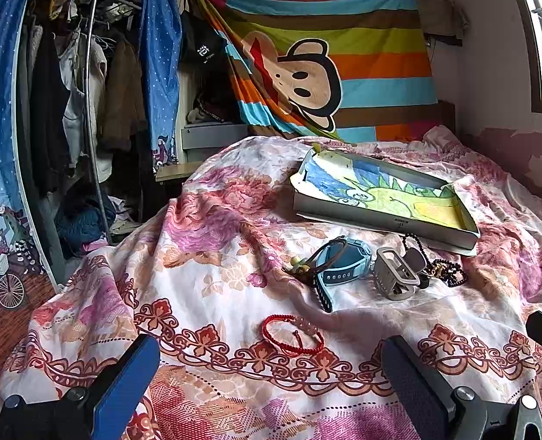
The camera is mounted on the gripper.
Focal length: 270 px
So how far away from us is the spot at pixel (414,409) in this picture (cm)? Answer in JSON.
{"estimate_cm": 6.4}
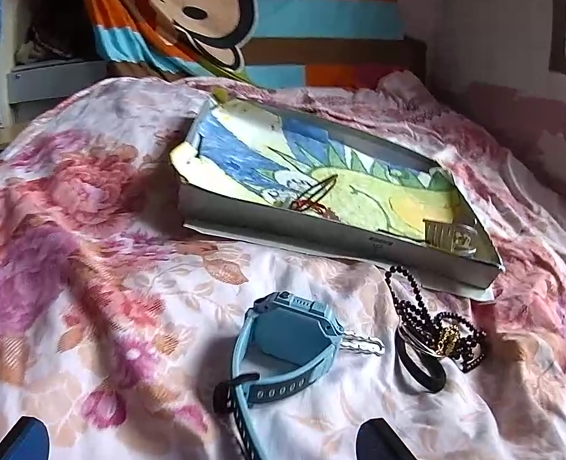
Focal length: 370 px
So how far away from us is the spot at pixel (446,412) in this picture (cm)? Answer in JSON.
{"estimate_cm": 18.5}
